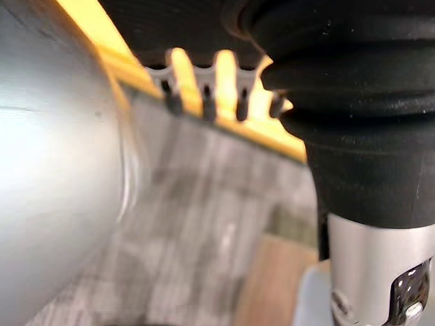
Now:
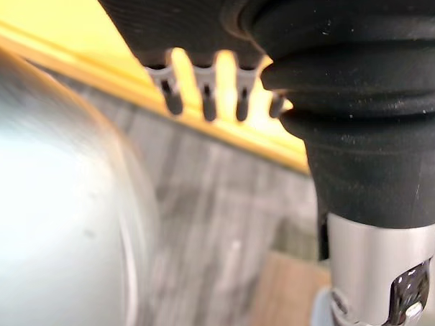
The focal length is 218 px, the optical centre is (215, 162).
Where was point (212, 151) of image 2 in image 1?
[210, 137]
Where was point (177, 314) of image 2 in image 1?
[174, 289]
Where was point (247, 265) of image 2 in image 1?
[241, 246]
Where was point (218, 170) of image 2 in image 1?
[216, 156]
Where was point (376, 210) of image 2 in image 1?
on the gripper
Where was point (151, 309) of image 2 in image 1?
[149, 282]
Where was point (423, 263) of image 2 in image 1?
on the gripper
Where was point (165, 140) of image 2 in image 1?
[164, 125]
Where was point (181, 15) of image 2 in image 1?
on the gripper
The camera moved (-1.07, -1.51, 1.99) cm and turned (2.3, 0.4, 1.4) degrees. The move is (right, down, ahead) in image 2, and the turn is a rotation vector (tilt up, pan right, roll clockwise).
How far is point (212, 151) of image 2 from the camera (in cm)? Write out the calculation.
Same point in image 1: (210, 137)
Lens distortion: small
Without the rotation = (210, 137) rotated by (-2.3, -0.4, -1.4) degrees = (208, 146)
Parallax in y = 146 - 151 = -5 px, too small to triangulate
Estimated depth ≈ 56.2 cm
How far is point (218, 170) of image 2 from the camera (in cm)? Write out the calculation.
Same point in image 1: (216, 156)
Lens distortion: small
Without the rotation = (216, 156) rotated by (-2.3, -0.4, -1.4) degrees = (214, 165)
Parallax in y = 165 - 170 = -5 px, too small to triangulate
Estimated depth ≈ 56.1 cm
